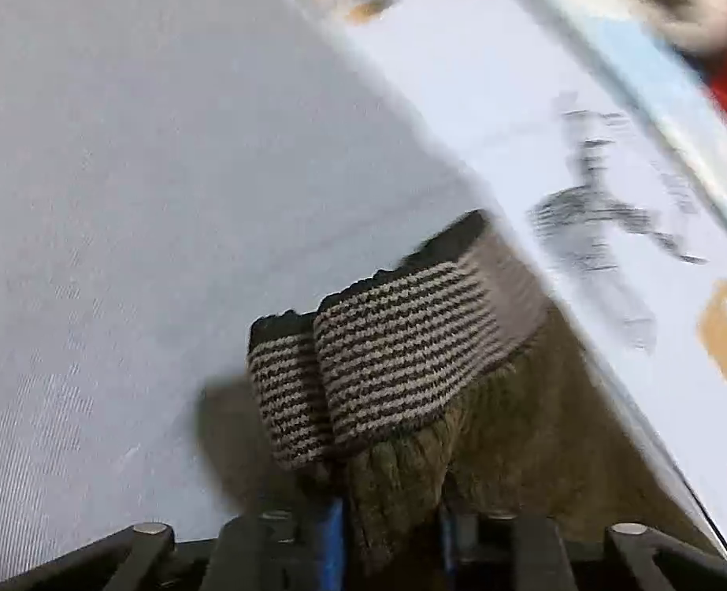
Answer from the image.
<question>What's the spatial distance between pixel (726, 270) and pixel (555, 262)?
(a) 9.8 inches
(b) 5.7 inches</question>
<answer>a</answer>
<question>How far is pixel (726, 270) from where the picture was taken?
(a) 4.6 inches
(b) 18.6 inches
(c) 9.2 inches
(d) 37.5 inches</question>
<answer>b</answer>
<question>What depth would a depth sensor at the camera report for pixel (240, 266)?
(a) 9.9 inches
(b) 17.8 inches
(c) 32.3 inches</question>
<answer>a</answer>
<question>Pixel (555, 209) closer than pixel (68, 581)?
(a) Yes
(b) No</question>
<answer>b</answer>
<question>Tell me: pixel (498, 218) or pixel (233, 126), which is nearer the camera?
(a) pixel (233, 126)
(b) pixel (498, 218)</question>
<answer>a</answer>
